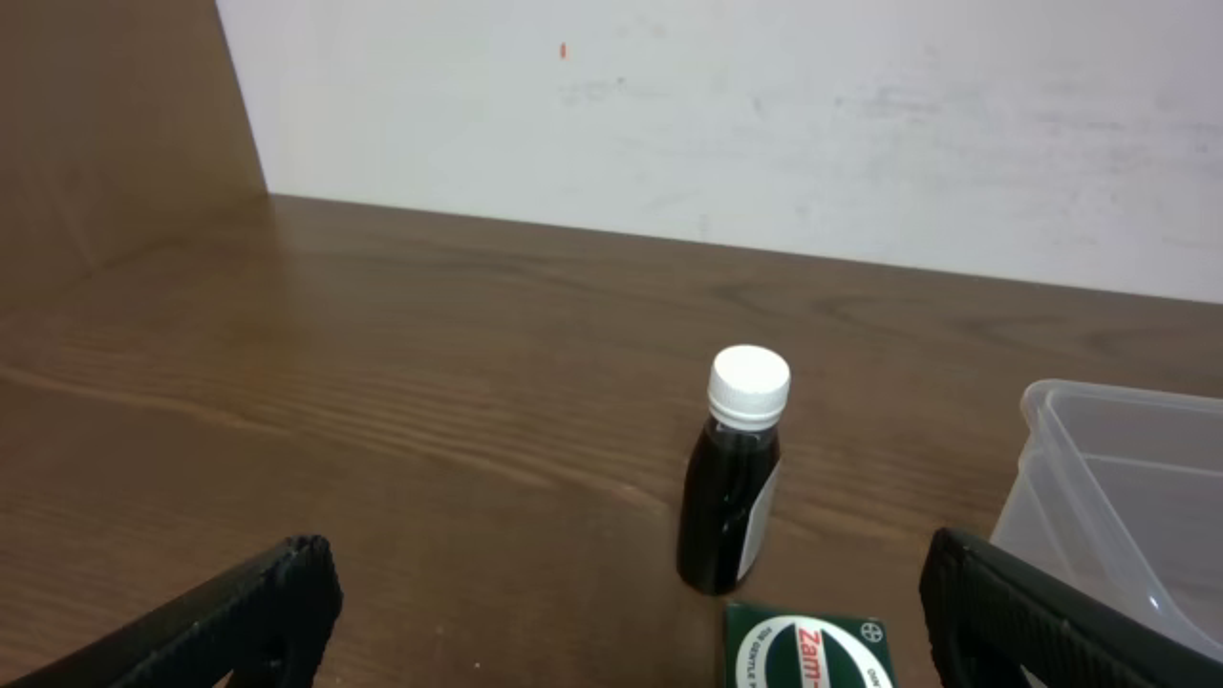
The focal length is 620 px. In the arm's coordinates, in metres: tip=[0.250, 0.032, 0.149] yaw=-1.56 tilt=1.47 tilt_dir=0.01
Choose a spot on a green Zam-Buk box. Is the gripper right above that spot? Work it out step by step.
Green Zam-Buk box: at (788, 650)
Going straight down, the gripper lands: below the image
Offset right in the image ≈ 0.071 m
Offset up in the image ≈ 0.071 m
Image right, in the arm's axes = (cos(yaw), sin(yaw)) = (cos(-1.56), sin(-1.56)) = (0.011, -1.000)
Image up, in the arm's axes = (-sin(yaw), cos(yaw)) = (1.000, 0.011)
Move = offset right × image right + offset up × image up = 0.071 × (0.011, -1.000) + 0.071 × (1.000, 0.011) = (0.072, -0.070) m
Target = tip + move = (0.250, 0.032) + (0.072, -0.070) = (0.322, -0.038) m
Distance to move = √(0.072² + (-0.070)²) = 0.100 m
Lined up (within 0.02 m)? 0.100 ≥ 0.02, so no
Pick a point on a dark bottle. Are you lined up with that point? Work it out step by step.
Dark bottle: at (736, 455)
Going straight down, the gripper lands: below the image
Offset right in the image ≈ 0.051 m
Offset up in the image ≈ 0.119 m
Image right, in the arm's axes = (cos(yaw), sin(yaw)) = (cos(-1.56), sin(-1.56)) = (0.011, -1.000)
Image up, in the arm's axes = (-sin(yaw), cos(yaw)) = (1.000, 0.011)
Move = offset right × image right + offset up × image up = 0.051 × (0.011, -1.000) + 0.119 × (1.000, 0.011) = (0.120, -0.050) m
Target = tip + move = (0.250, 0.032) + (0.120, -0.050) = (0.370, -0.018) m
Distance to move = √(0.120² + (-0.050)²) = 0.130 m
Lined up (within 0.02 m)? 0.130 ≥ 0.02, so no
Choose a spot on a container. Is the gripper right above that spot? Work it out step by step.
Container: at (1111, 522)
Going straight down, the gripper lands: below the image
Offset right in the image ≈ 0.159 m
Offset up in the image ≈ 0.071 m
Image right, in the arm's axes = (cos(yaw), sin(yaw)) = (cos(-1.56), sin(-1.56)) = (0.011, -1.000)
Image up, in the arm's axes = (-sin(yaw), cos(yaw)) = (1.000, 0.011)
Move = offset right × image right + offset up × image up = 0.159 × (0.011, -1.000) + 0.071 × (1.000, 0.011) = (0.073, -0.158) m
Target = tip + move = (0.250, 0.032) + (0.073, -0.158) = (0.323, -0.126) m
Distance to move = √(0.073² + (-0.158)²) = 0.174 m
Lined up (within 0.02 m)? 0.174 ≥ 0.02, so no
